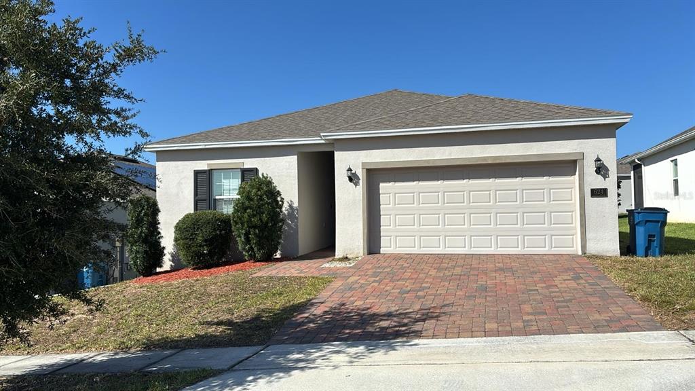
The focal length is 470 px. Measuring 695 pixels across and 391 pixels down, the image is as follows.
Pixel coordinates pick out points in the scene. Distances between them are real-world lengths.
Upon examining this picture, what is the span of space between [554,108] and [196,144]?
9.42 meters

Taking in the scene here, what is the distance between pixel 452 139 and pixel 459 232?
223cm

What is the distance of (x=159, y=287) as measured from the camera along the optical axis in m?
10.3

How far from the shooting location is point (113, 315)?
8.46 metres

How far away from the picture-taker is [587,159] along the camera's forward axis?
10.5 meters

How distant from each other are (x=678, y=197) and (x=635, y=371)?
56.8ft

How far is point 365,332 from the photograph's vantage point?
640 cm

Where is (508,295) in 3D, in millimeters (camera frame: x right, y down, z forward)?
(2564, 1592, 7555)

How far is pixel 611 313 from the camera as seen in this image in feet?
21.1

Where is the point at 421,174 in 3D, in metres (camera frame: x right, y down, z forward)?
(1.82, -0.53, 11.72)

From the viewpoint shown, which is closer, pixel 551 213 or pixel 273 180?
pixel 551 213

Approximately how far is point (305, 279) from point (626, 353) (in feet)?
19.7

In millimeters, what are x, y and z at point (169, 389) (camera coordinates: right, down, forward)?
(-1820, 1986, 4852)

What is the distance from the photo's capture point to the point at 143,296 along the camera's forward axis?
9586mm

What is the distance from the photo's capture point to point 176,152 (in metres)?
13.8

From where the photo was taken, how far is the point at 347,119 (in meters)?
14.8

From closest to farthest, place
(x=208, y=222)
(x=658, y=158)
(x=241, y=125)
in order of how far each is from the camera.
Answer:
(x=208, y=222)
(x=241, y=125)
(x=658, y=158)

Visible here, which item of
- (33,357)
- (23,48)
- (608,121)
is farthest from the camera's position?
(608,121)

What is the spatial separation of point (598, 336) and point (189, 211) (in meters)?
11.0

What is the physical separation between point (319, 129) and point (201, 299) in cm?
649

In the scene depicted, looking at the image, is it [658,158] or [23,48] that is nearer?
[23,48]

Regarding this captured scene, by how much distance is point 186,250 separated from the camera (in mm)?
12141
